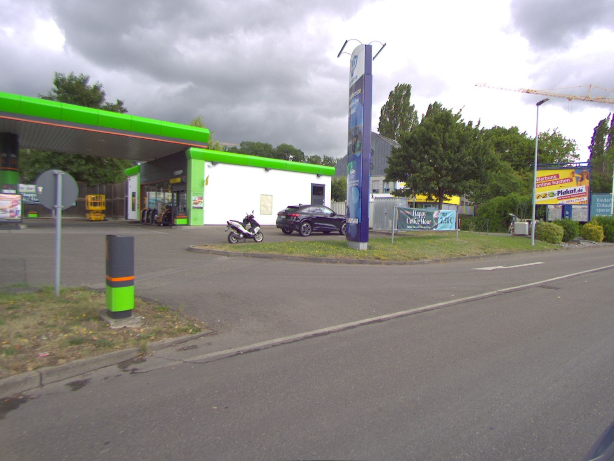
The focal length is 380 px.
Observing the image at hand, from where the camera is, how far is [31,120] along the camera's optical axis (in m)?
16.9

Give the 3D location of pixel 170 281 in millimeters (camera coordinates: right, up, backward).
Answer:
(-2812, -1008, -8036)

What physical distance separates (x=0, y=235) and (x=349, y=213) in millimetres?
12263

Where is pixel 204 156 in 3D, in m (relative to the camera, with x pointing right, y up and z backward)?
(-5.72, 3.98, -21.54)

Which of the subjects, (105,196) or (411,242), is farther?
(105,196)

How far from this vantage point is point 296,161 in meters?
25.3

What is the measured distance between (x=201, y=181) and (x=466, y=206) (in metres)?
35.6

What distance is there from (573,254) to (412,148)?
10338 millimetres

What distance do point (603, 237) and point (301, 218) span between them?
24.8 meters

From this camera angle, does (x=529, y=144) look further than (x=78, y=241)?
Yes

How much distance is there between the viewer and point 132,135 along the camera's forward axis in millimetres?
19300

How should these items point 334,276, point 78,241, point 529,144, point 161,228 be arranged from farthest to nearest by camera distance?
point 529,144
point 161,228
point 78,241
point 334,276

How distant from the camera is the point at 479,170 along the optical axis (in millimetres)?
23490

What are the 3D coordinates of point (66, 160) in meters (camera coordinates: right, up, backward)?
(-21.74, 6.09, -35.56)

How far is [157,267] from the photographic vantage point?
947 centimetres

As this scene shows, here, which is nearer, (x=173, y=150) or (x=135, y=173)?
(x=173, y=150)

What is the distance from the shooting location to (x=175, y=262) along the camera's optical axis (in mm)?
10320

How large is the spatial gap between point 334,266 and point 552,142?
197 feet

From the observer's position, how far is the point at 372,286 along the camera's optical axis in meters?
8.62

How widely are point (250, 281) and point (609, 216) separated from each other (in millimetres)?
33629

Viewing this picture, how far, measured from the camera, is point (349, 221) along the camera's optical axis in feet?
49.0

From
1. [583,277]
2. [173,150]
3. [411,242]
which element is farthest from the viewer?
[173,150]

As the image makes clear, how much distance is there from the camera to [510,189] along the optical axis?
148ft
